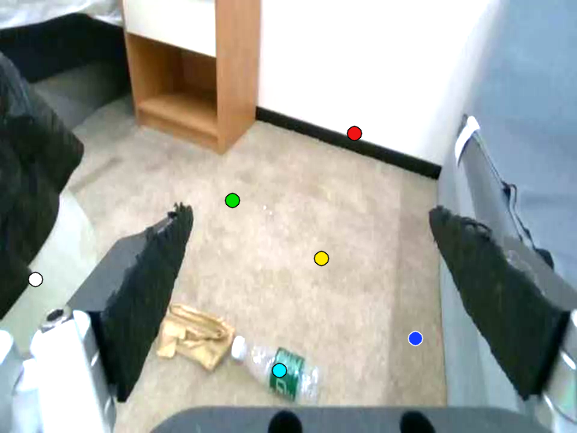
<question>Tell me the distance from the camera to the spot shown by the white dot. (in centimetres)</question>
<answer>The camera is 36.1 centimeters from the spot shown by the white dot.</answer>
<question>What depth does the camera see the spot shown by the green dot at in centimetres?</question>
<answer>95.4 centimeters from the camera.</answer>
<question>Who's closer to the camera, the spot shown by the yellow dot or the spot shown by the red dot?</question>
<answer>The spot shown by the yellow dot, by the look of it.</answer>
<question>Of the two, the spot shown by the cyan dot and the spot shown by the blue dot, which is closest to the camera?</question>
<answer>Should be the spot shown by the cyan dot.</answer>
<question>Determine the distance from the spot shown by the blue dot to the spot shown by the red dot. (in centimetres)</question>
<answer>About 74.4 centimeters, straight-line.</answer>
